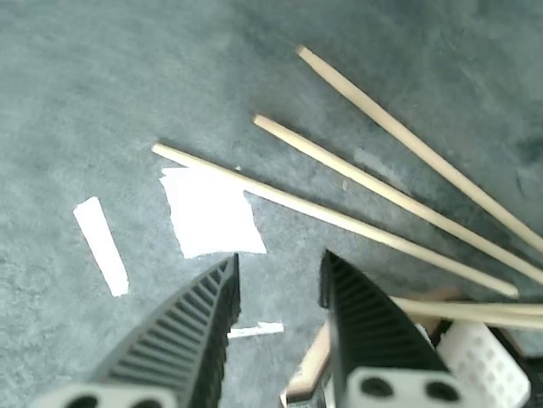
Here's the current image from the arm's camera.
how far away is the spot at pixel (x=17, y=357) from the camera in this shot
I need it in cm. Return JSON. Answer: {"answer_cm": 22.1}
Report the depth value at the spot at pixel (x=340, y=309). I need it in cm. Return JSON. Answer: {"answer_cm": 9.9}
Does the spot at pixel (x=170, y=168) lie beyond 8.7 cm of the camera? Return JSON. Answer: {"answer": true}
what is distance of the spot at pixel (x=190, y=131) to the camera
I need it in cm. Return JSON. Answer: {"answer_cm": 16.9}
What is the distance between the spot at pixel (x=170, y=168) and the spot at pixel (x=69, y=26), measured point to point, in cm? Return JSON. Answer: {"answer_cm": 6.7}
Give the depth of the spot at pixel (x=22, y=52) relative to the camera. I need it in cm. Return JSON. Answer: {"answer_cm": 15.5}
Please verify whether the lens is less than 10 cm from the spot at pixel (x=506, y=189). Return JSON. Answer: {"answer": false}
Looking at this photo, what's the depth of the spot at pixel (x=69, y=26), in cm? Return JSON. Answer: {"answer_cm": 15.2}
